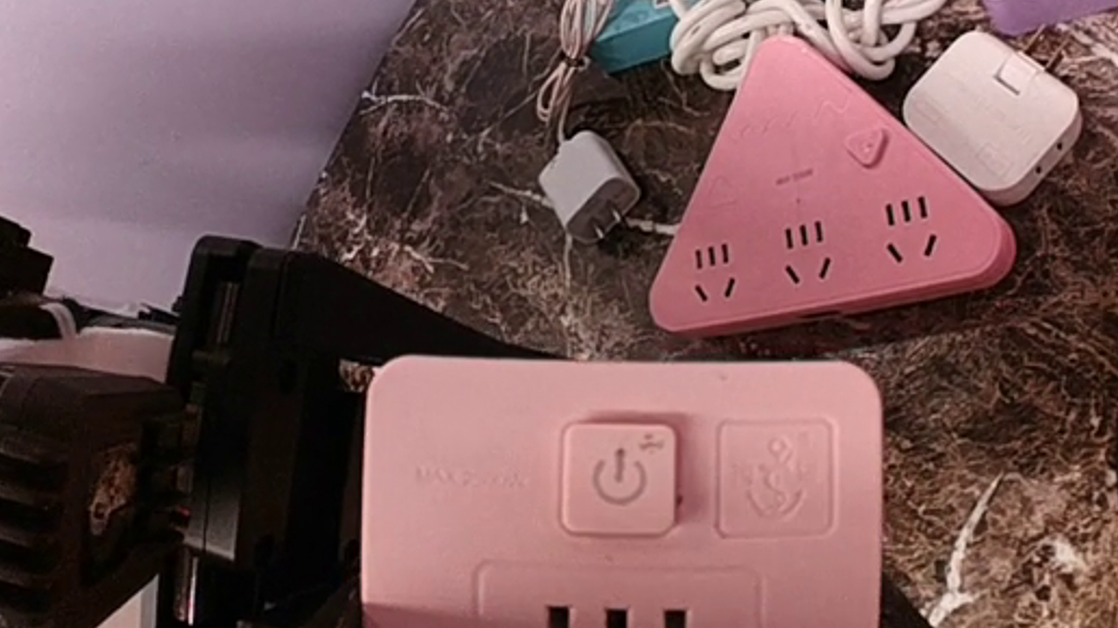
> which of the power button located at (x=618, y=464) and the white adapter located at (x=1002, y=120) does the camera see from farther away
white adapter
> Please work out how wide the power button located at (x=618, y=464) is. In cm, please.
1.2
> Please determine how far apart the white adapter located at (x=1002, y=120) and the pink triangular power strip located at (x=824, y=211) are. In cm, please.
8.0
